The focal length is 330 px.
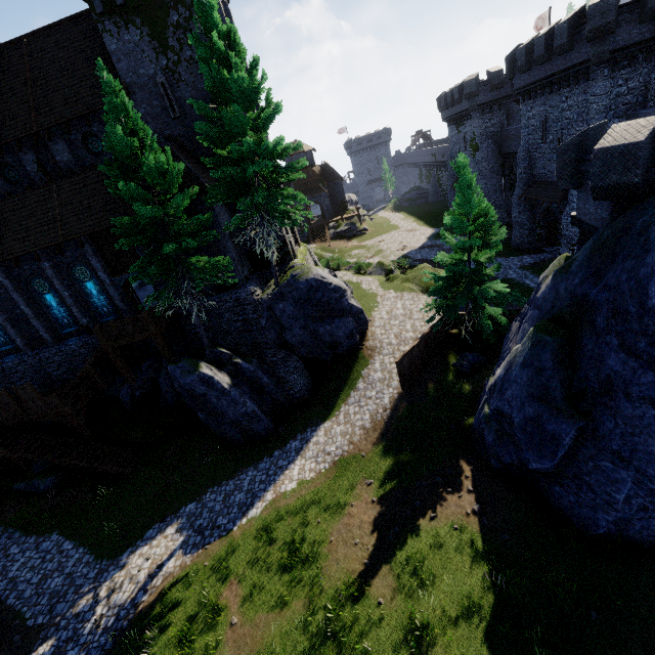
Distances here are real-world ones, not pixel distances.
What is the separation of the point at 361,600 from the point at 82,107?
28.0 m

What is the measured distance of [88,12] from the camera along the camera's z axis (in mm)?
19547

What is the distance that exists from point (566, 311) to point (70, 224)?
25.5 meters

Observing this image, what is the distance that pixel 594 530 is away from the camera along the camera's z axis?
35.8 feet

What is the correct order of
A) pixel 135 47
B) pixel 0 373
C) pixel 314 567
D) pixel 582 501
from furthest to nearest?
pixel 0 373 → pixel 135 47 → pixel 314 567 → pixel 582 501

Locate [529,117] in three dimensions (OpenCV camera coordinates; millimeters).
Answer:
(18168, -18904, 29438)

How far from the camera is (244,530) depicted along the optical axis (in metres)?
15.1

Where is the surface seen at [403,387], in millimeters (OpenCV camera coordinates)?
(4387, 3445, 18844)

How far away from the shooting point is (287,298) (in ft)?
60.4

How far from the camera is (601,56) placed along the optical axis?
68.2 feet

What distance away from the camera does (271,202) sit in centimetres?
1542

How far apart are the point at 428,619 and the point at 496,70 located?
160ft

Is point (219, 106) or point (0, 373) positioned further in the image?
point (0, 373)

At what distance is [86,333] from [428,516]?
929 inches

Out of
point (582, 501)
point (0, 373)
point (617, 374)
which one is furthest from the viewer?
point (0, 373)

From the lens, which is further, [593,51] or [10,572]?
[593,51]

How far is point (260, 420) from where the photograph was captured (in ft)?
64.7

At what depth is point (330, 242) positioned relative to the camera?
54.0 m

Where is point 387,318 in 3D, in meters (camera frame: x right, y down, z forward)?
(4.40, -0.64, 24.06)

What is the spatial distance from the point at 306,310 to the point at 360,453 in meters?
8.38

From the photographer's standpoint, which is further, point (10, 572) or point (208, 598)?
point (10, 572)

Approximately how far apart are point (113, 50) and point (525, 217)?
1390 inches

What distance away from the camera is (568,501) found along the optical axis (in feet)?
38.0
